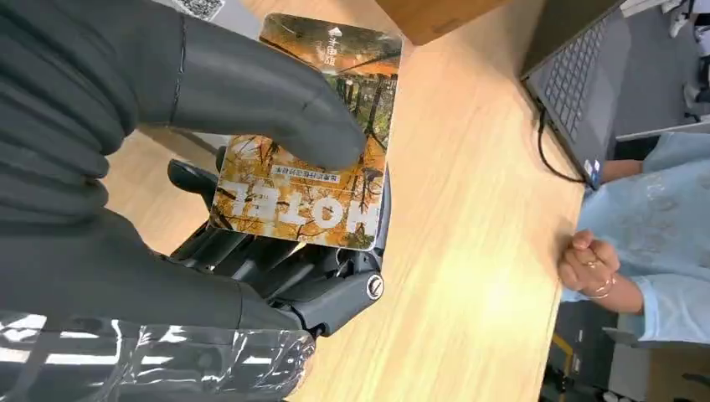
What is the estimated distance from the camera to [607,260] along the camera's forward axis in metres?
0.456

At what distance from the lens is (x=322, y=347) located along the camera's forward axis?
263 millimetres

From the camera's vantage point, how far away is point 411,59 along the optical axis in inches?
12.99

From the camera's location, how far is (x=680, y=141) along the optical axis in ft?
2.535

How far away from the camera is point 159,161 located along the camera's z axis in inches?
8.26

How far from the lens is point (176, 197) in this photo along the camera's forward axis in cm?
21.5

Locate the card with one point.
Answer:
(326, 191)
